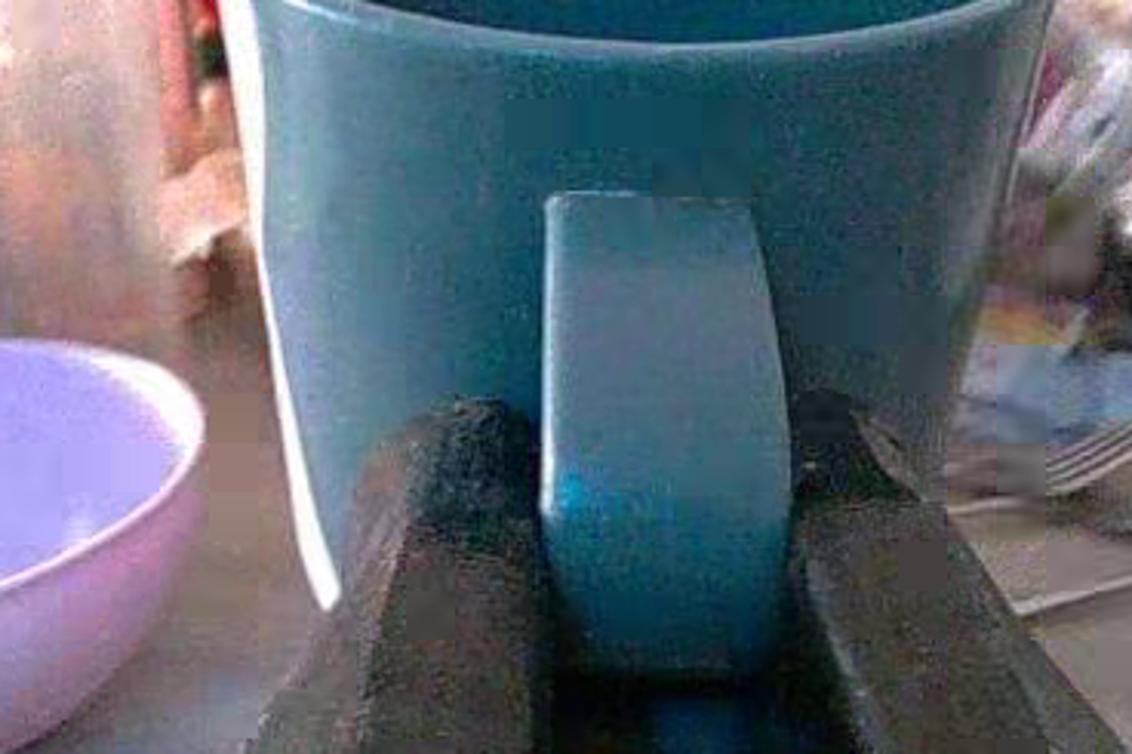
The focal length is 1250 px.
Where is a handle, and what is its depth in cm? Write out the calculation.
Position in the image: (665, 478)
Endpoints: (546, 435), (785, 435)
Size in pixels = 785 − 546 = 239 px
Physical size ≈ 1.4 cm
Depth = focal length × physical size ÷ size in pixels = 1250 × 1.4 ÷ 239 = 7.3 cm
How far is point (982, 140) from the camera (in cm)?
10.6
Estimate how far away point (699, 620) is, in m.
0.071
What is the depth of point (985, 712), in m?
0.061
